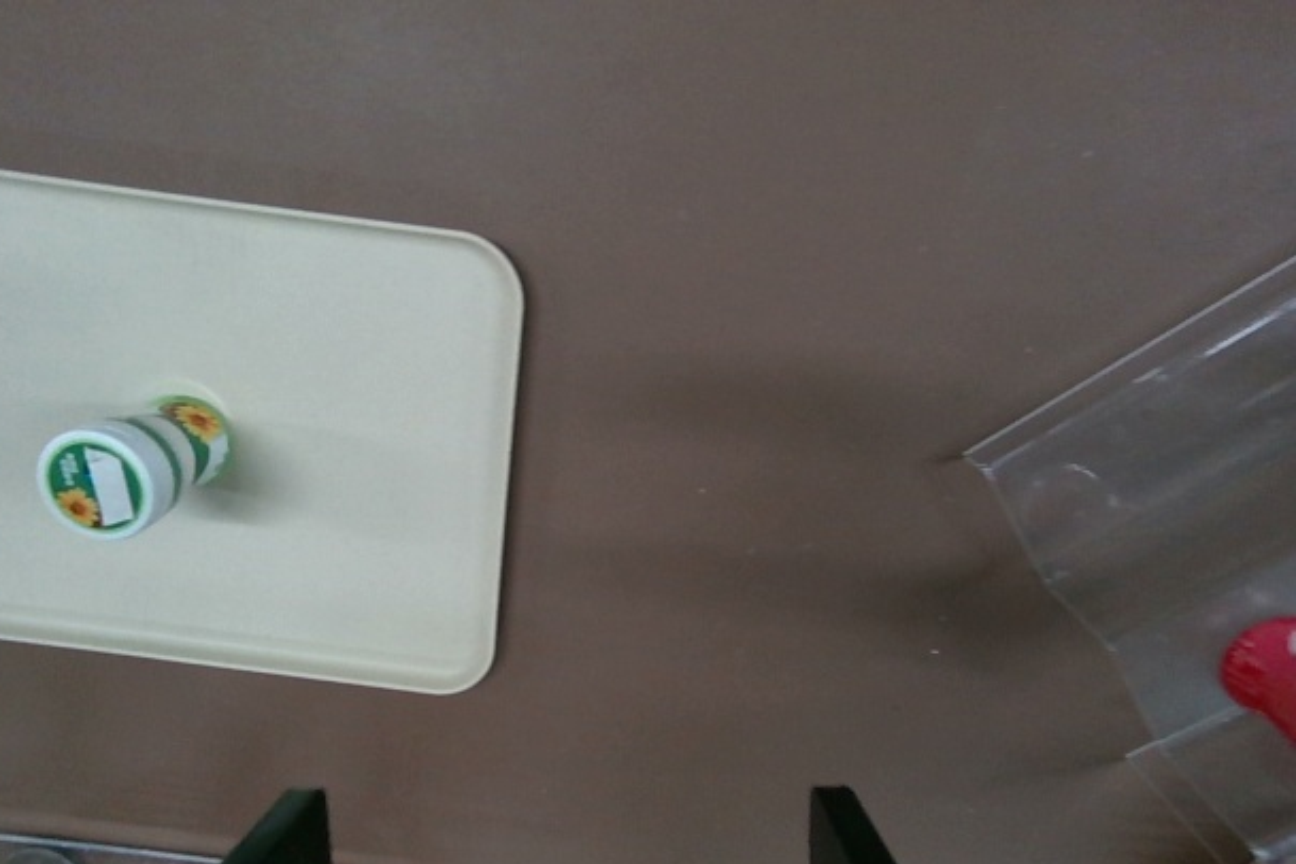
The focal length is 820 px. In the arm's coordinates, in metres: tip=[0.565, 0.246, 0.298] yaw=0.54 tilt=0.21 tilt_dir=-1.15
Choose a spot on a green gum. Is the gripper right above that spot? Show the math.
Green gum: pixel (122, 462)
Spot straight below the gripper: (622, 421)
Error right in the image ≈ -0.225 m
Error up in the image ≈ 0.006 m (measured parallel to the ground, though from here the point appears below the landing spot)
Image right, in the arm's axes = (cos(yaw), sin(yaw)) = (cos(0.54), sin(0.54)) = (0.858, 0.514)
Image up, in the arm's axes = (-sin(yaw), cos(yaw)) = (-0.514, 0.858)
Move = error right · image right + error up · image up = -0.225 · (0.858, 0.514) + 0.006 · (-0.514, 0.858) = (-0.196, -0.111) m
Goal = tip + move = (0.565, 0.246) + (-0.196, -0.111) = (0.369, 0.135) m
Distance to move = √((-0.196)² + (-0.111)²) = 0.225 m
Lined up (within 0.02 m)? 0.225 ≥ 0.02, so no
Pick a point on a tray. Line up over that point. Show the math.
Tray: pixel (362, 296)
Spot straight below the gripper: (622, 421)
Error right in the image ≈ -0.133 m
Error up in the image ≈ 0.069 m
Image right, in the arm's axes = (cos(yaw), sin(yaw)) = (cos(0.54), sin(0.54)) = (0.858, 0.514)
Image up, in the arm's axes = (-sin(yaw), cos(yaw)) = (-0.514, 0.858)
Move = error right · image right + error up · image up = -0.133 · (0.858, 0.514) + 0.069 · (-0.514, 0.858) = (-0.150, -0.009) m
Goal = tip + move = (0.565, 0.246) + (-0.150, -0.009) = (0.415, 0.237) m
Distance to move = √((-0.150)² + (-0.009)²) = 0.150 m
Lined up before the move (within 0.02 m)? 0.150 ≥ 0.02, so no
